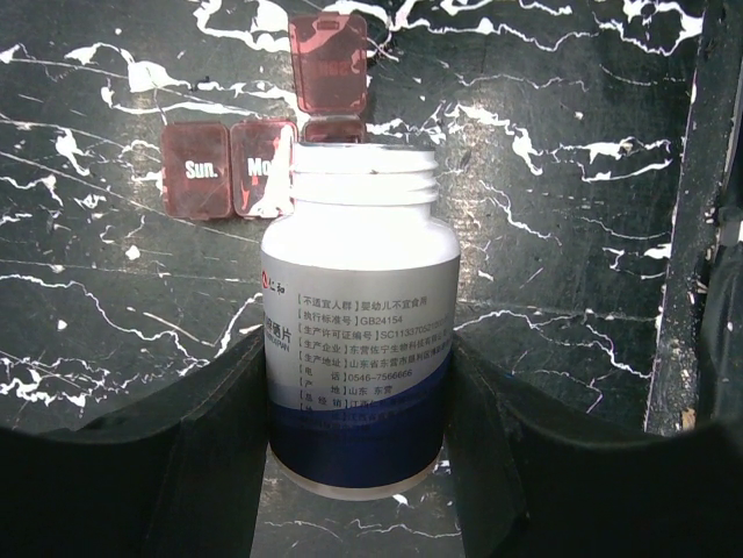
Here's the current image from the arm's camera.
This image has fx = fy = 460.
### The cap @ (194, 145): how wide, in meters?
0.027 m

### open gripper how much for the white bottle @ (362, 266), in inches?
1.8 in

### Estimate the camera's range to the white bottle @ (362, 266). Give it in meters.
0.093 m

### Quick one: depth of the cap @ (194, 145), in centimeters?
18.6 cm

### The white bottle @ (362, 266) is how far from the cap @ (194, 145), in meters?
0.127 m

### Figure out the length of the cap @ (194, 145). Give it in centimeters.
3.9 cm

